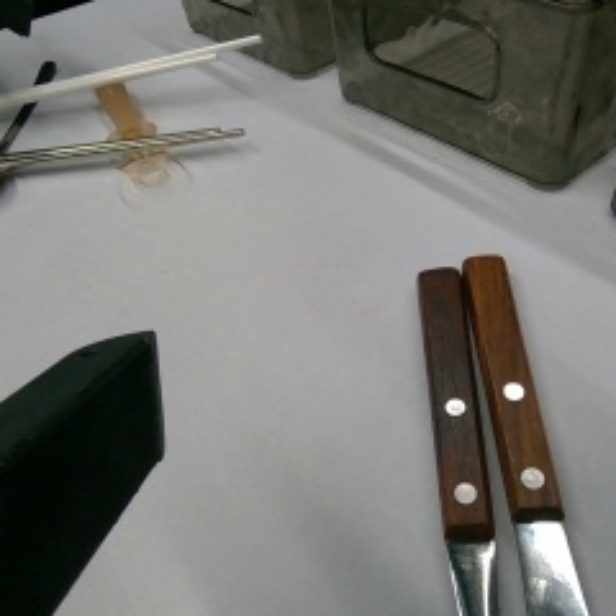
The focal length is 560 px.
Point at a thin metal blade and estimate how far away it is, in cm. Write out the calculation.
Pixel: (550, 581)
Edge pixels: (524, 573), (573, 566)
Size in pixels = sqrt((573 - 524)^2 + (573 - 566)^2) = 49 px
Actual size ≈ 1.2 cm
Distance = focal length * actual size / size in pixels = 560 * 1.2 / 49 = 13.7 cm
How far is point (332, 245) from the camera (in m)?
0.233
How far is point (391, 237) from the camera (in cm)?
23.2
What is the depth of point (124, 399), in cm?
8.0
